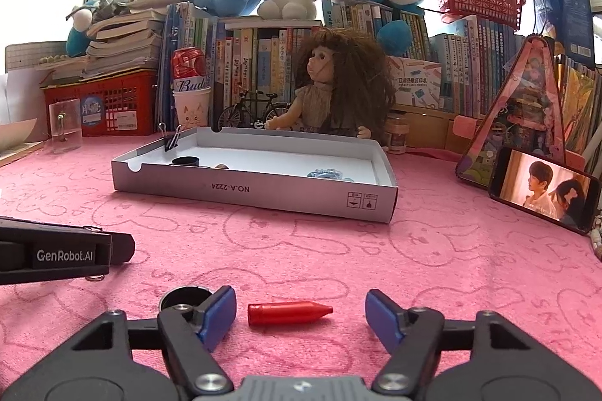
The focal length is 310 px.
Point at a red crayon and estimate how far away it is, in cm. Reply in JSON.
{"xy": [306, 310], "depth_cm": 16.1}
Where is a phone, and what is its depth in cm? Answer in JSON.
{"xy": [562, 195], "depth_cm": 31.0}
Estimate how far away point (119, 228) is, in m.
0.235
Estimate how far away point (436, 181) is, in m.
0.421
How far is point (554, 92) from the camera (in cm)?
30.0
